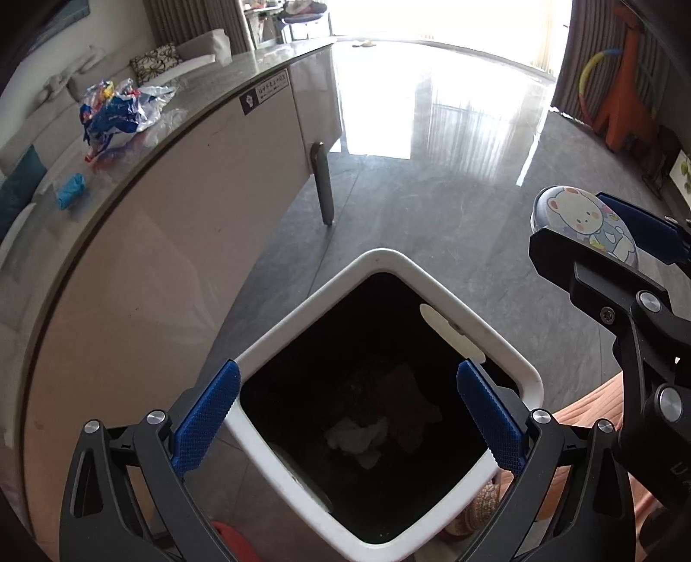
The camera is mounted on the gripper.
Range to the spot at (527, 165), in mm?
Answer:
Approx. 745 millimeters
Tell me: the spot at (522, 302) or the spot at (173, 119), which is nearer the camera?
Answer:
The spot at (173, 119)
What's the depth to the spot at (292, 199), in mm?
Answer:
Approx. 448 millimeters
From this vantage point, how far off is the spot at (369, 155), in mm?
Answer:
Approx. 794 millimeters
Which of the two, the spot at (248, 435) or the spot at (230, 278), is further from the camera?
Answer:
The spot at (230, 278)
